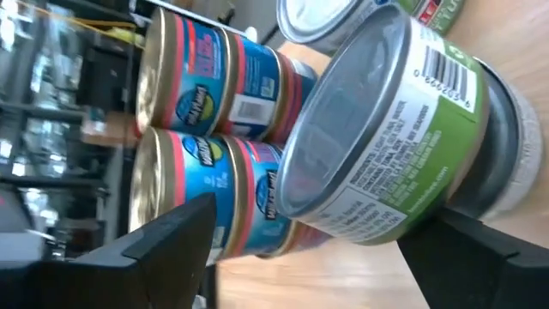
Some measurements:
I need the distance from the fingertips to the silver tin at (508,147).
0.075 m
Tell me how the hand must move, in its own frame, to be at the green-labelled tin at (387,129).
right: 0.016 m, up: 0.038 m and back: 0.030 m
